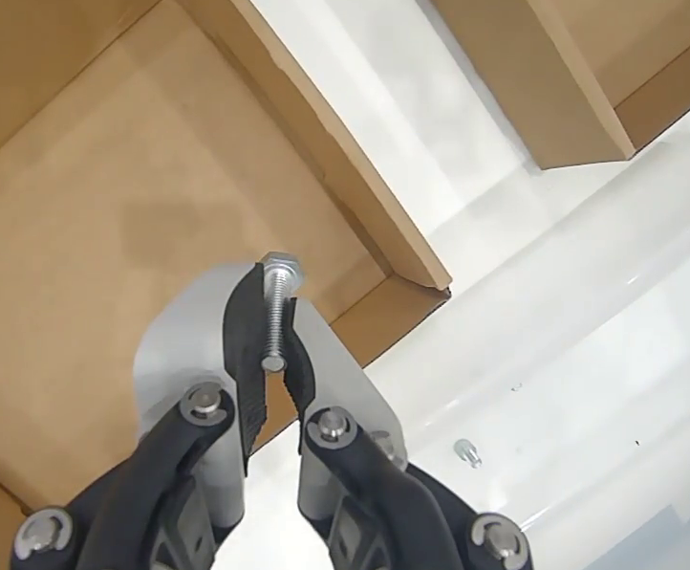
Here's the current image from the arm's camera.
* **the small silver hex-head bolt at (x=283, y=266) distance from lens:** 14 cm
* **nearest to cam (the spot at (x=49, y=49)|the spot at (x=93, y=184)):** The spot at (x=49, y=49)
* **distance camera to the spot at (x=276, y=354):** 12 cm
